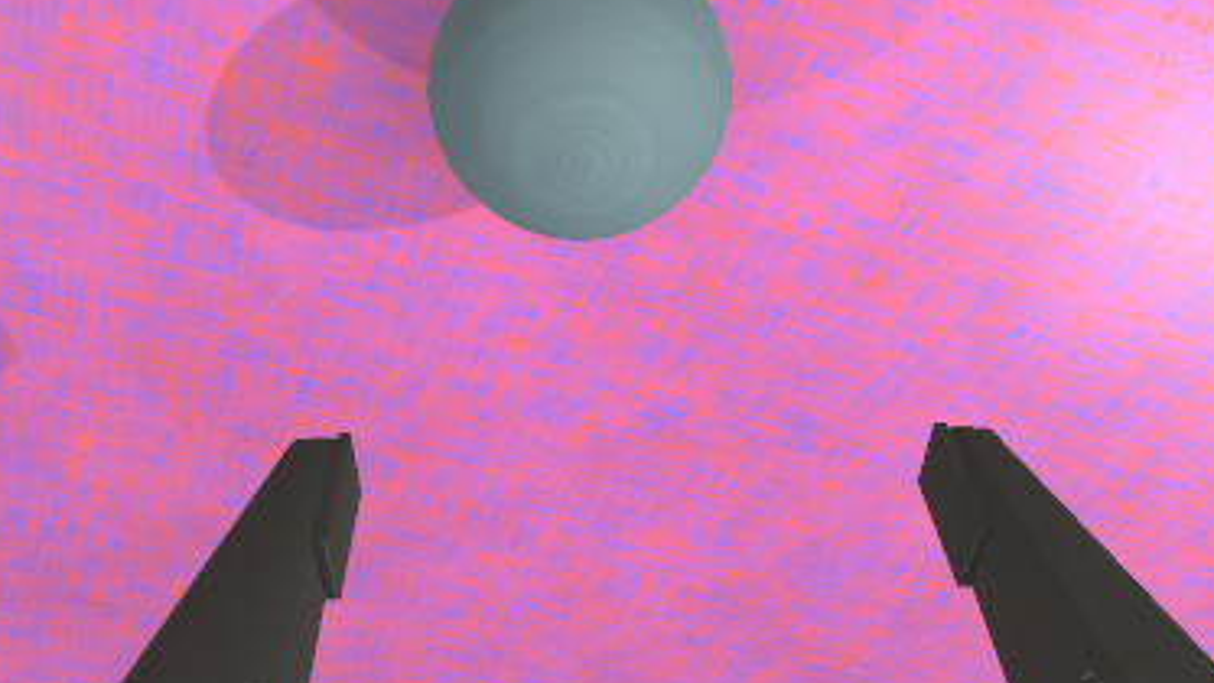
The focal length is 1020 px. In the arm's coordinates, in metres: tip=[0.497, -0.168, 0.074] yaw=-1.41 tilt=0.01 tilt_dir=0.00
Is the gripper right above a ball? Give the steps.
Ball: at (580, 86)
Spot straight below the gripper: (609, 138)
Error right in the picture ≈ -0.006 m
Error up in the picture ≈ 0.009 m
Picture right, in the arm's axes = (cos(yaw), sin(yaw)) = (cos(-1.41), sin(-1.41)) = (0.160, -0.987)
Picture up, in the arm's axes = (-sin(yaw), cos(yaw)) = (0.987, 0.160)
Move = error right × picture right + error up × picture up = -0.006 × (0.160, -0.987) + 0.009 × (0.987, 0.160) = (0.008, 0.007) m
New position = tip + move = (0.497, -0.168) + (0.008, 0.007) = (0.505, -0.161) m
Distance to move = √(0.008² + 0.007²) = 0.011 m
Lined up (within 0.02 m)? 0.011 < 0.02, so yes
